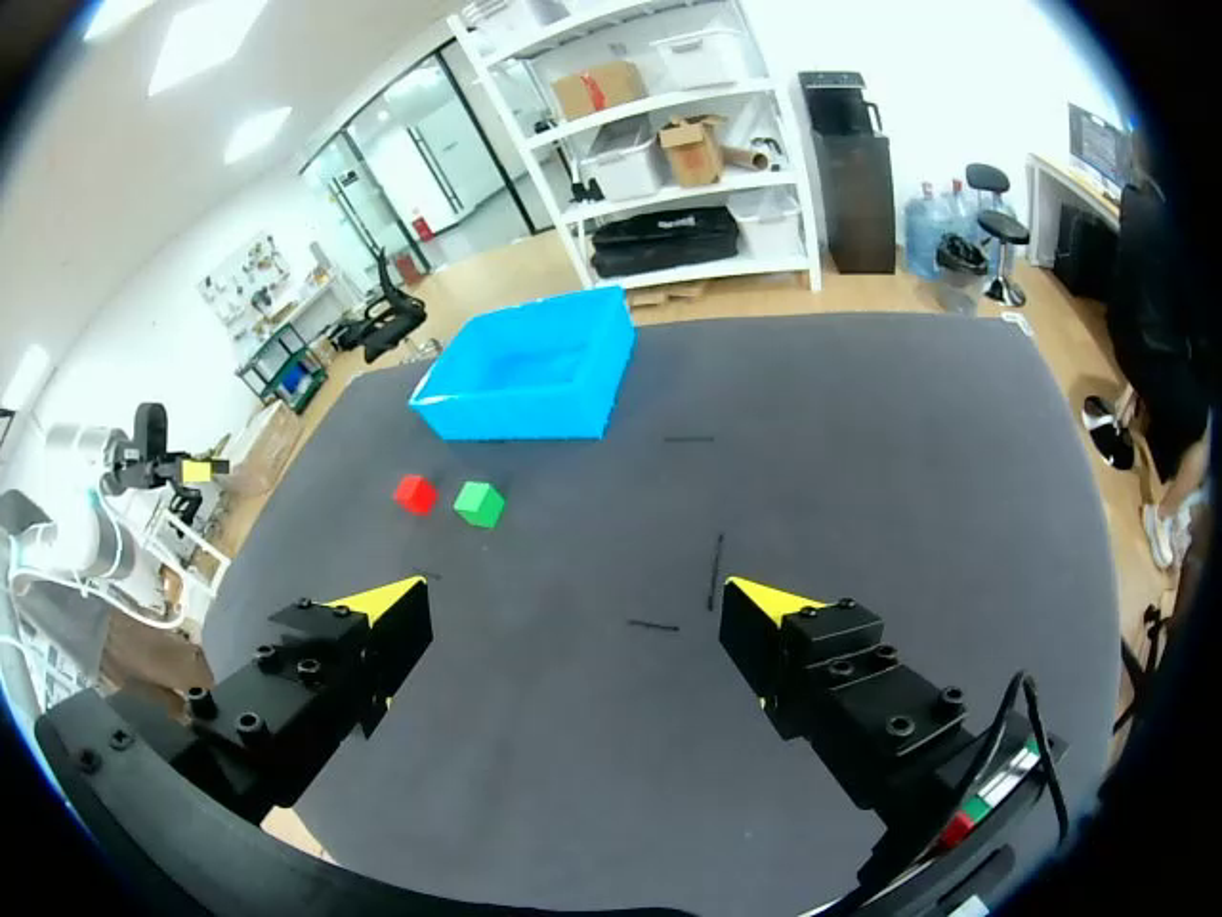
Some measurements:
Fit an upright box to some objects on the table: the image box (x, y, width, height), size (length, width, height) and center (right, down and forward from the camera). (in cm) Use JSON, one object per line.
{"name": "green cube", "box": [454, 481, 50, 48], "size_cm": [3.7, 3.4, 2.7], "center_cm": [-11.8, 4.7, 36.1]}

